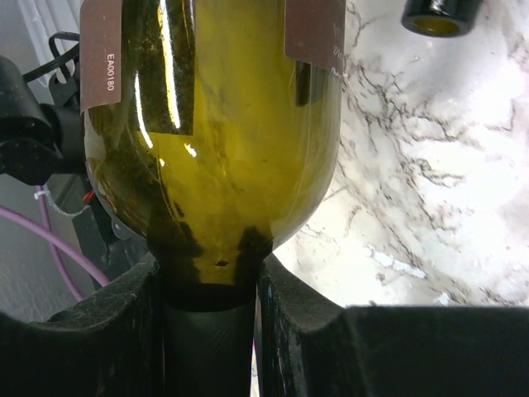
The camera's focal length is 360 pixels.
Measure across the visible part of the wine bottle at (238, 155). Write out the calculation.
Real span: about 6.4 cm
Edges: (87, 155), (335, 155)
Apparent span = 335 - 87 = 248 px
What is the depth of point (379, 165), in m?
0.239
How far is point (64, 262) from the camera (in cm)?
40.7
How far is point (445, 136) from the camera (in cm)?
22.0
